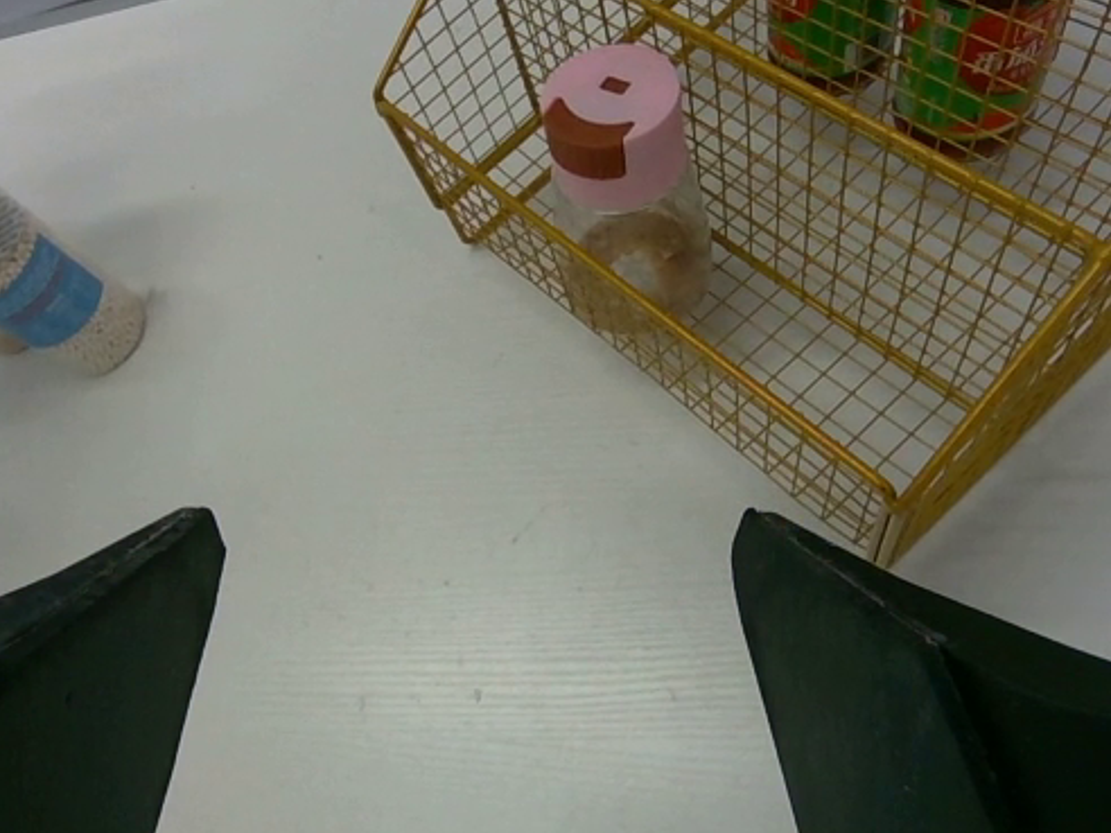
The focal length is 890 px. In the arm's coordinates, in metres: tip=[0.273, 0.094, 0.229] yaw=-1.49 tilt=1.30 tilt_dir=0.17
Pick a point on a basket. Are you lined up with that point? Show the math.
Basket: pixel (836, 382)
Going straight down, the gripper lands at: (660, 692)
Error right in the image ≈ 0.083 m
Error up in the image ≈ 0.121 m
Image right, in the arm's axes = (cos(yaw), sin(yaw)) = (cos(-1.49), sin(-1.49)) = (0.081, -0.997)
Image up, in the arm's axes = (-sin(yaw), cos(yaw)) = (0.997, 0.081)
Move = error right · image right + error up · image up = 0.083 · (0.081, -0.997) + 0.121 · (0.997, 0.081) = (0.127, -0.073) m
Goal = tip + move = (0.273, 0.094) + (0.127, -0.073) = (0.400, 0.021) m
Length of the move = √(0.127² + (-0.073)²) = 0.146 m
Lined up (within 0.02 m)? 0.146 ≥ 0.02, so no
